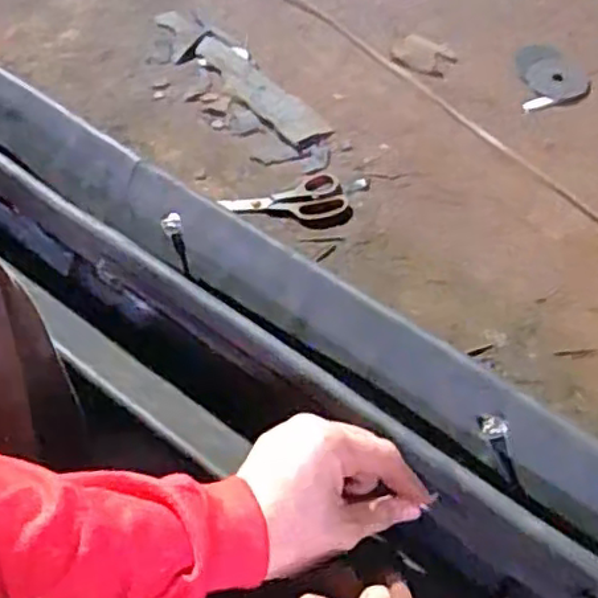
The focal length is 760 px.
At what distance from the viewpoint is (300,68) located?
1120 mm

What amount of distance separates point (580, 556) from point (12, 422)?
1.036 feet

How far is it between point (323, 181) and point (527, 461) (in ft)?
1.969

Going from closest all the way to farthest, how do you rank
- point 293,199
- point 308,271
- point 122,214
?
point 308,271 → point 122,214 → point 293,199

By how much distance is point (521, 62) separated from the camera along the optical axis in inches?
43.71

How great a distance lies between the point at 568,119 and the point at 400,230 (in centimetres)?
31.0

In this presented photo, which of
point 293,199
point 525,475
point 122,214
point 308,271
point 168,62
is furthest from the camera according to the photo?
point 168,62

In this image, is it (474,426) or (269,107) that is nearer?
(474,426)

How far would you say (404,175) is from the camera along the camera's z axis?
3.373 ft

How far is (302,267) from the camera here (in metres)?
0.551

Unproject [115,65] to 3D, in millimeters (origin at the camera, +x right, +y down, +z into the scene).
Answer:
(-278, -353, 1171)

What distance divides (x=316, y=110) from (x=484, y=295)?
371 mm

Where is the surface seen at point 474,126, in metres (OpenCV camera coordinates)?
(0.244, -0.240, 1.067)

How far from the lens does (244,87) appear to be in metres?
1.124

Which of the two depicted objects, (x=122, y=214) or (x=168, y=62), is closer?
(x=122, y=214)

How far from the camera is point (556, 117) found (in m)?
1.065

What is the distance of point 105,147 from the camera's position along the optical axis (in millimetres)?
630

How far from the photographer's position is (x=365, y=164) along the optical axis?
1.038 metres

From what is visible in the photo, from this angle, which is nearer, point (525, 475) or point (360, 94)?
point (525, 475)

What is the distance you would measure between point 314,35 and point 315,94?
133 mm

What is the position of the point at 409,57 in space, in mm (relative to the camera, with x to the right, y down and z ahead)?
(162, -353, 1131)

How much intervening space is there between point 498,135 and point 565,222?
0.177m

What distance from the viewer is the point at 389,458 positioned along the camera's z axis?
0.416 meters
